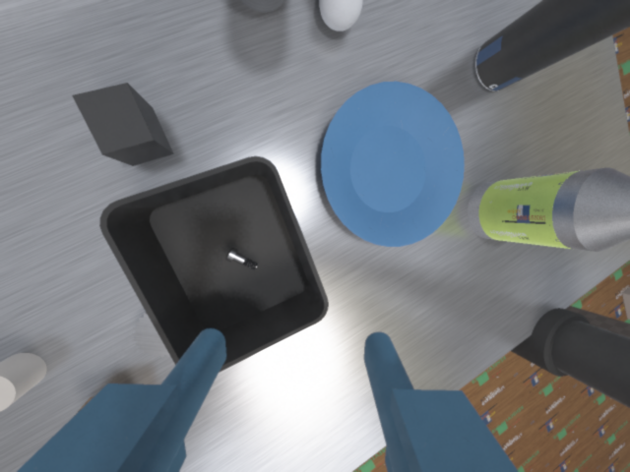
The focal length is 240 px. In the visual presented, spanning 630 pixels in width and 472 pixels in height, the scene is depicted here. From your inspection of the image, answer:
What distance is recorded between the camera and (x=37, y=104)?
0.568ft

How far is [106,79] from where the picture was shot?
182 mm

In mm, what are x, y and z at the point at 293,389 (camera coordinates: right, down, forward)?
(-22, 160, 246)

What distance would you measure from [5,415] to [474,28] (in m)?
0.56

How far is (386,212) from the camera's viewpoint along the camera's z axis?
247 millimetres

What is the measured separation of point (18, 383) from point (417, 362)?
1.165 feet

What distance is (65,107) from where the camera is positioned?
0.18m

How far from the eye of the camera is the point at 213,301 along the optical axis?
0.21 metres

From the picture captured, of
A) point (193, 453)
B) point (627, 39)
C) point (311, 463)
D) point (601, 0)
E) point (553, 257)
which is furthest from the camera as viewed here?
point (627, 39)

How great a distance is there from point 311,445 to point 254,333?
0.562 ft

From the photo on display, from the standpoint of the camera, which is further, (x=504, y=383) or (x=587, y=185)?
(x=504, y=383)

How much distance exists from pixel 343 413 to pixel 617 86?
0.55 meters

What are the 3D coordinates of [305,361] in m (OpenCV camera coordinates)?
(-0.010, 0.130, 0.246)

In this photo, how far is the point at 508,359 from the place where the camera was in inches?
50.66

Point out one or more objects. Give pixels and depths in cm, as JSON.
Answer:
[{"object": "can", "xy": [547, 38], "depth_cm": 19.8}, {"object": "bottle", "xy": [555, 209], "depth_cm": 19.6}, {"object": "cap", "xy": [19, 377], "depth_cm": 17.0}, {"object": "bin", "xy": [198, 269], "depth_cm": 20.9}, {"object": "block", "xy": [123, 124], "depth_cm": 15.4}, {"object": "bolt", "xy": [241, 259], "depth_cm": 20.7}]

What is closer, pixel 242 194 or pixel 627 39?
pixel 242 194

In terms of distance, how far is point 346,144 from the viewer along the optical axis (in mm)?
224

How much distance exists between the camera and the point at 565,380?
4.669 ft
